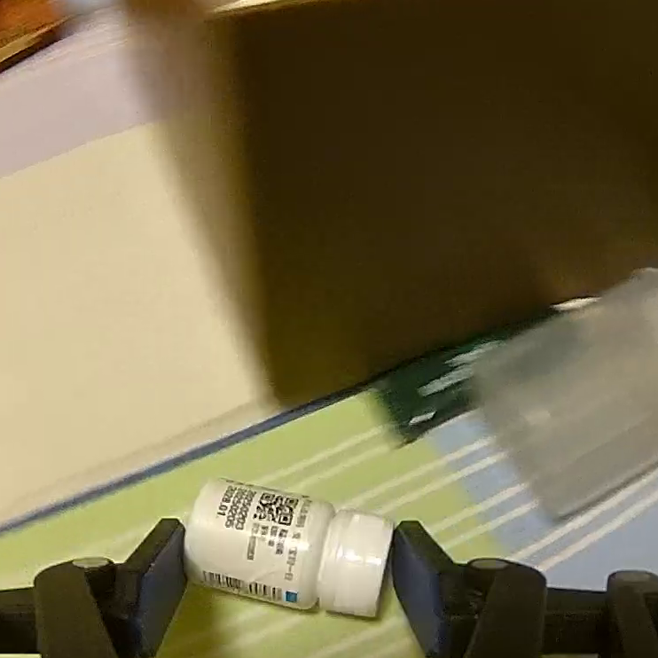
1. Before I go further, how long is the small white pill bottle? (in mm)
Approximately 46 mm
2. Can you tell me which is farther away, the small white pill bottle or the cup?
The cup
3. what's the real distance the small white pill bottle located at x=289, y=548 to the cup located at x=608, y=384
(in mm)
Approximately 100 mm
